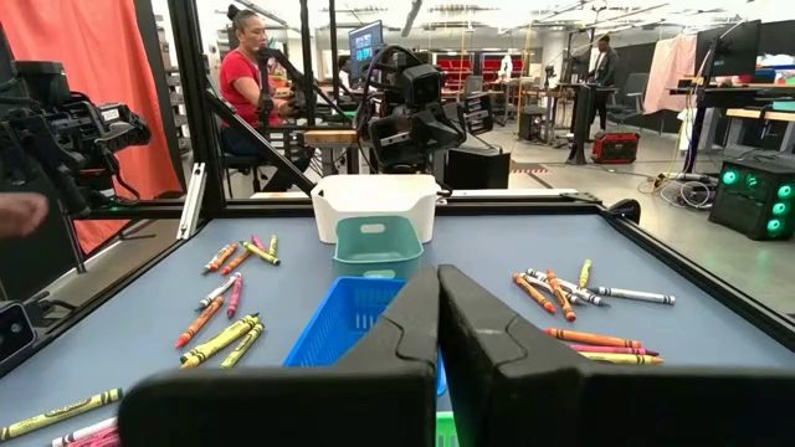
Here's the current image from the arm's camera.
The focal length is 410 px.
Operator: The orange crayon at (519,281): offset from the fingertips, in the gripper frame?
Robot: right by 5.5 in / down by 7.3 in / forward by 13.5 in
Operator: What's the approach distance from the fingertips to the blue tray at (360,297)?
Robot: 10.0 in
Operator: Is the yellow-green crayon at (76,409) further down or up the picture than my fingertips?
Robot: down
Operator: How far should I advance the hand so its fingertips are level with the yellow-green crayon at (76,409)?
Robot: 5.6 in
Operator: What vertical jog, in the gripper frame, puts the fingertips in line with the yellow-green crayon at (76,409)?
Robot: down by 7.4 in
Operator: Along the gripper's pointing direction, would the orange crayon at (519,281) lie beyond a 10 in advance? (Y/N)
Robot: Y
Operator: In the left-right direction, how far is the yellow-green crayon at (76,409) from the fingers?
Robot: left by 10.2 in
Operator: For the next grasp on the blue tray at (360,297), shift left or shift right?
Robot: left
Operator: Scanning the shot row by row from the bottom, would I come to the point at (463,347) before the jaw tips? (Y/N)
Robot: Y
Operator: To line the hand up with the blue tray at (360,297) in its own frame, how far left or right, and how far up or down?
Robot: left by 1.8 in / down by 6.1 in
